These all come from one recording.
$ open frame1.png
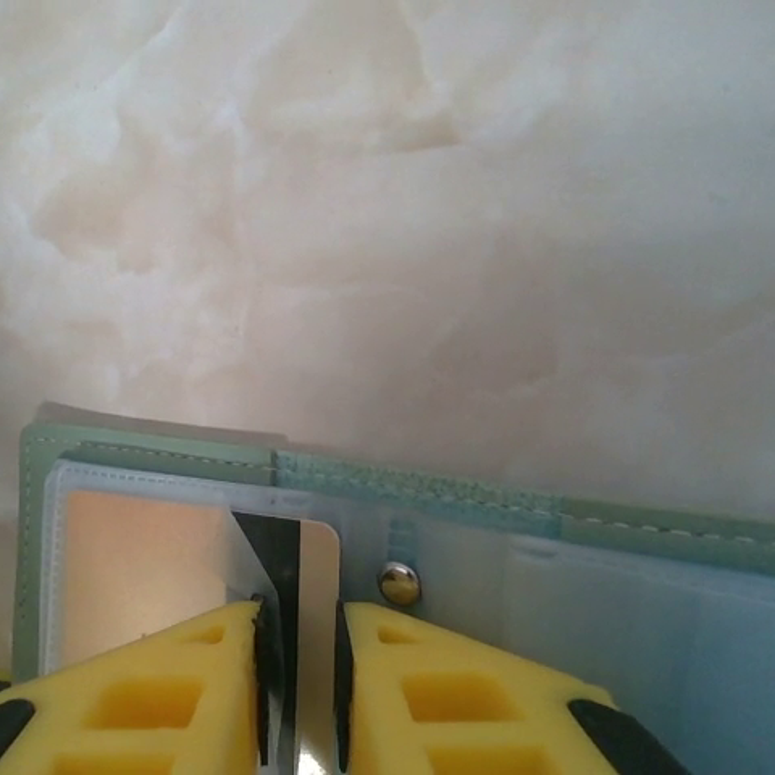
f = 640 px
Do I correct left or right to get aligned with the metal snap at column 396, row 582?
right
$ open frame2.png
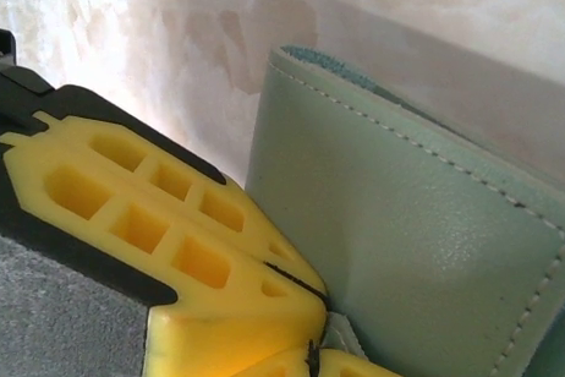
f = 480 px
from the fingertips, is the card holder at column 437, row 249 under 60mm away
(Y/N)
Y
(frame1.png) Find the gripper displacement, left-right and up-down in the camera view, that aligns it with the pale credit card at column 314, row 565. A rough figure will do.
1mm to the right and 6mm up
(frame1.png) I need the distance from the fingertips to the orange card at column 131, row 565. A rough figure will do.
38mm
